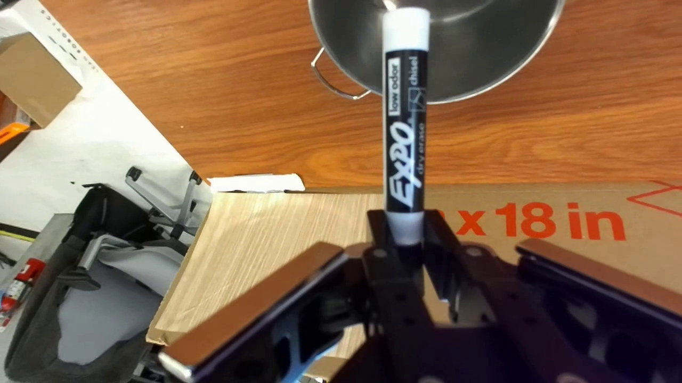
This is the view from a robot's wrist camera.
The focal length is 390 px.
The spot at pixel 110,322 is farther from the camera than the spot at pixel 643,218 by 1462 mm.
The estimated depth of the Expo dry-erase marker located at 406,133 from the camera is 150 mm.
The camera sees the spot at pixel 475,38 at a depth of 200 mm.
The spot at pixel 535,75 lies at roughly 237 mm from the camera.
